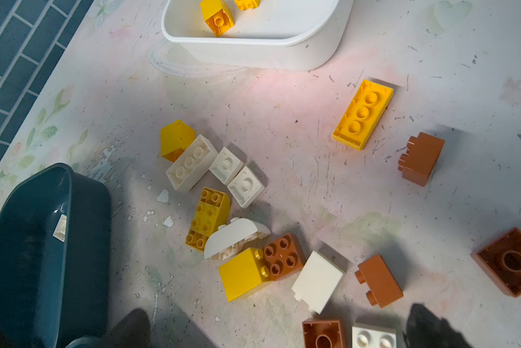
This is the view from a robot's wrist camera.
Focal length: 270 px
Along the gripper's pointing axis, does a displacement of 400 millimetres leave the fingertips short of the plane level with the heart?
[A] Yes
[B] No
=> B
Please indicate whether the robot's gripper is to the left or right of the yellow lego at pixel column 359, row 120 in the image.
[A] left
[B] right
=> A
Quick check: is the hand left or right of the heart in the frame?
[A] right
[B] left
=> B
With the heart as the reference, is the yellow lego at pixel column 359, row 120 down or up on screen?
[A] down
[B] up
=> A
